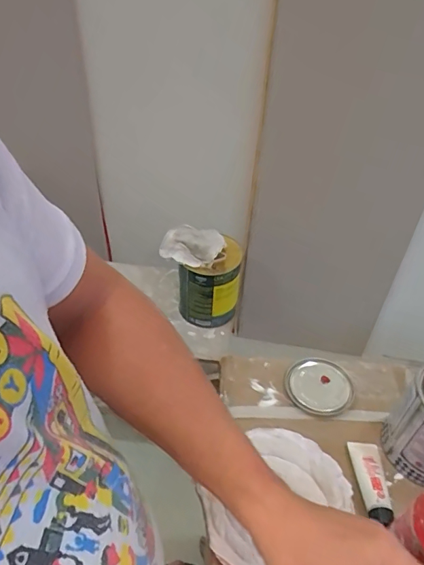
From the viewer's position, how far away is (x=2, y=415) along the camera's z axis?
20.4 cm

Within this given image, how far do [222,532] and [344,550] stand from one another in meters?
0.243

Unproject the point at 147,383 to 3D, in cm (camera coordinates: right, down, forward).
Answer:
(-5.3, 8.4, 36.8)

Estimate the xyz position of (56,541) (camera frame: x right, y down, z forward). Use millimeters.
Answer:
(-85, 142, 243)

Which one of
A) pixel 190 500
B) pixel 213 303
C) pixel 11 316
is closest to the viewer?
pixel 11 316

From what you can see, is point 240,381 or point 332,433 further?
point 240,381

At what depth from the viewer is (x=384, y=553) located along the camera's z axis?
29.9 cm

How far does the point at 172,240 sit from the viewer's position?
1.170 meters

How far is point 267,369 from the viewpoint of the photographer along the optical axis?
670mm

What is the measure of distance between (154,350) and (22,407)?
0.162 metres

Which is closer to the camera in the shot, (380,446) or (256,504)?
(256,504)

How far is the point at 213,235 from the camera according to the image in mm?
1163

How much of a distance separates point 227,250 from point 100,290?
77.1 centimetres

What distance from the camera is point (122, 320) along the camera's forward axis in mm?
381

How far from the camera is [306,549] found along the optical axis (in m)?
0.300

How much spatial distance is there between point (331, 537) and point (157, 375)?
17.2 cm

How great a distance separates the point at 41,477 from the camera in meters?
0.238

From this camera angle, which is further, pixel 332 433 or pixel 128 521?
pixel 332 433

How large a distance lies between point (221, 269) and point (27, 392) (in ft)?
2.936

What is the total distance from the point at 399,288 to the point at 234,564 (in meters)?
1.261

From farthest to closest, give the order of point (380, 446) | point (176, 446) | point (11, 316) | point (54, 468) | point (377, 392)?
point (377, 392), point (380, 446), point (176, 446), point (54, 468), point (11, 316)

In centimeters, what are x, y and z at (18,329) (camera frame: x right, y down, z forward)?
(-9.7, 2.3, 22.3)

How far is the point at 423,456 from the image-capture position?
20.36 inches
